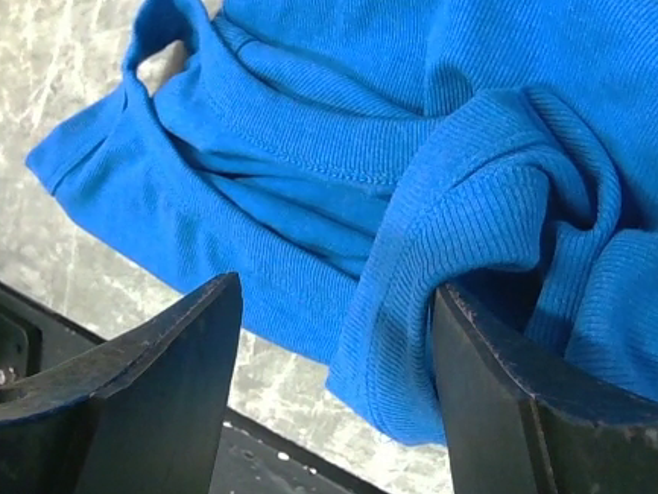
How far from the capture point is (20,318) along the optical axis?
1.383 feet

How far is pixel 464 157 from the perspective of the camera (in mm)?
156

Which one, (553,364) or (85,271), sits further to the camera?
(85,271)

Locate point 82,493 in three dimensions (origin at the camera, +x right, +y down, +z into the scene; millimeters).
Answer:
(-27, 27, 68)

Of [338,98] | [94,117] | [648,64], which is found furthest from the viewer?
[94,117]

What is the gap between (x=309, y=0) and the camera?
22.5cm

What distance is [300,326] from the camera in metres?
0.262

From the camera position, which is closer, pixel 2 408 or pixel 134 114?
pixel 2 408

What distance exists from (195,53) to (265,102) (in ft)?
0.248

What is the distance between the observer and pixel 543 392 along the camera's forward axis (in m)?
0.077

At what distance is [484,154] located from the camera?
154mm

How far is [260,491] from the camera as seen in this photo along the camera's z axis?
0.304m

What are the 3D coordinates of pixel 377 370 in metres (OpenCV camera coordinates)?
(0.013, 0.033, 0.163)

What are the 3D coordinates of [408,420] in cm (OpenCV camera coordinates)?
(2.2, 4.8, 16.7)

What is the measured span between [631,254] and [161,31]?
239 millimetres

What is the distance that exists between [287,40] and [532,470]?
214 millimetres

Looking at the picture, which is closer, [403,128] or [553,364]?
[553,364]

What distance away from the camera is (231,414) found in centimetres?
31.5

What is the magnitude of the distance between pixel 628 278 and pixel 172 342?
99 mm

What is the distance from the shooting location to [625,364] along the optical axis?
0.126 meters

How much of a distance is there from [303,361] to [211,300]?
0.166 meters

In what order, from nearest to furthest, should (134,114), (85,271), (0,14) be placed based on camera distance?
(134,114) → (85,271) → (0,14)

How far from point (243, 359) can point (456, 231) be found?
0.610 ft
